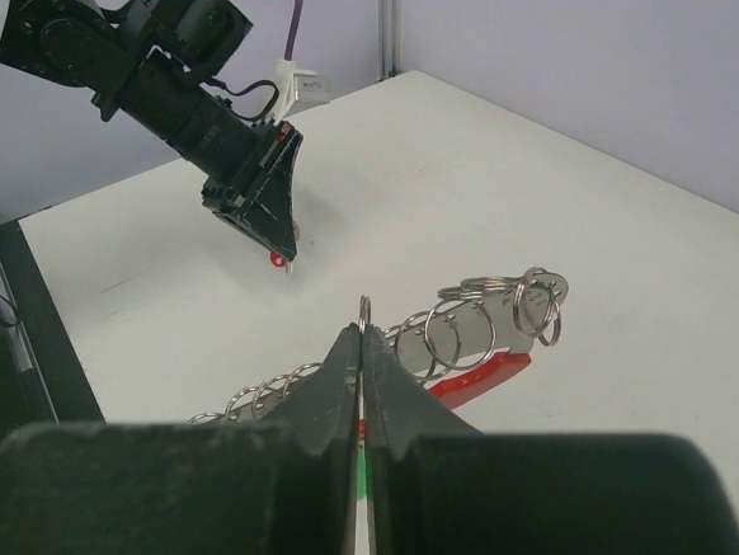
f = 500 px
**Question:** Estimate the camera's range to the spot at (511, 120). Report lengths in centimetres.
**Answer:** 79.0 centimetres

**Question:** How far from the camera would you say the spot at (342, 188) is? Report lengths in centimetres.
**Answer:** 67.0 centimetres

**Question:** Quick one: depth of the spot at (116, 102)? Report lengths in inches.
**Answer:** 14.5 inches

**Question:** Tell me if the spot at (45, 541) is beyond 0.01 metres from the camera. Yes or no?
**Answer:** yes

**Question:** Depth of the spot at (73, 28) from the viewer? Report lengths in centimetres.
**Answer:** 32.2 centimetres

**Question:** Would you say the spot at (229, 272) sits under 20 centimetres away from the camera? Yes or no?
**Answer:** no

